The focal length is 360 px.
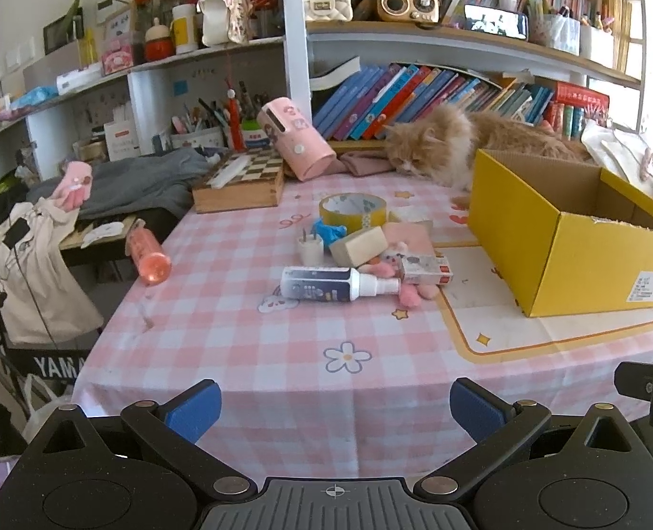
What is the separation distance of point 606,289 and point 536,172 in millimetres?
217

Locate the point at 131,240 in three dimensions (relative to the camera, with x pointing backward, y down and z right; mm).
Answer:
(-439, -39, -269)

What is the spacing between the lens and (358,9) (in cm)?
63.3

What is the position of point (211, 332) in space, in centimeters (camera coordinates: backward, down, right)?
(-32.6, 6.3, -11.1)

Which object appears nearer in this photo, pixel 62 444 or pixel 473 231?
pixel 62 444

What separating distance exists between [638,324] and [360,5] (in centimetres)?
77.8

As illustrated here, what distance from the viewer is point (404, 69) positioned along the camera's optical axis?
721 mm

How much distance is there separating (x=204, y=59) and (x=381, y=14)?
534 millimetres

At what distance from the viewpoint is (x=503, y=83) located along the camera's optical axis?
28.85 inches

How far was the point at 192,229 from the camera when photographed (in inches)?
20.93

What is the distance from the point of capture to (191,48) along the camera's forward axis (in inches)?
25.67

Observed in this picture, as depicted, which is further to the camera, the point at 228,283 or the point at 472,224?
the point at 472,224

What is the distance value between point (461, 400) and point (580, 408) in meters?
0.302

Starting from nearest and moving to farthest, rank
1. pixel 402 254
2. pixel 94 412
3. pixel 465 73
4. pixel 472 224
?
pixel 94 412 < pixel 402 254 < pixel 472 224 < pixel 465 73

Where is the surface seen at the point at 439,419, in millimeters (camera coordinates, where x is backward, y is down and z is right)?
(-280, 134, 99)

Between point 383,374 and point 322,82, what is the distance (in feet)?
2.114

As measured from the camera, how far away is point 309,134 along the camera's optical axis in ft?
2.070

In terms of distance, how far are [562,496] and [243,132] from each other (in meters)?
0.857

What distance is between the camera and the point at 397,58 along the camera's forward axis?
842mm

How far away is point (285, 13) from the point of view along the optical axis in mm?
581

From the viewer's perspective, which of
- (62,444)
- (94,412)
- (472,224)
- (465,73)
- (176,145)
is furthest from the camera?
(176,145)

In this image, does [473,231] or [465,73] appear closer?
[473,231]

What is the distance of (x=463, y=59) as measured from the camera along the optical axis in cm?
81.9
